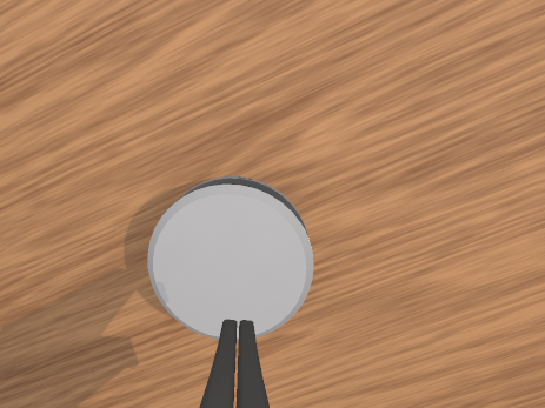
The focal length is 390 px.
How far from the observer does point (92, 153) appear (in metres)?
0.214

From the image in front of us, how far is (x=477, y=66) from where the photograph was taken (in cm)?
20.5

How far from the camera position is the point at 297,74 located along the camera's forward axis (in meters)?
0.206

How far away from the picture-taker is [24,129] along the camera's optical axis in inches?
8.30

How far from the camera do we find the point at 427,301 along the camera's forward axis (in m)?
0.233

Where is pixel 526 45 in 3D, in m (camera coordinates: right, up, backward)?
(0.125, 0.078, -0.203)

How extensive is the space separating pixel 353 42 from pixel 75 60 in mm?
146

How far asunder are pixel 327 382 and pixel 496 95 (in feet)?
0.624

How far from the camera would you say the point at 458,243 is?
22.6 cm

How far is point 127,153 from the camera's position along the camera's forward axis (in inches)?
8.42

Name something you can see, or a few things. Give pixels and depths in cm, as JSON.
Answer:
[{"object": "can", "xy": [231, 256], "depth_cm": 19.0}]

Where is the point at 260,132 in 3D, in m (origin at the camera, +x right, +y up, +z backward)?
(-0.007, 0.039, -0.212)

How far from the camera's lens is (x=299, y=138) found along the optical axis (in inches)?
8.37
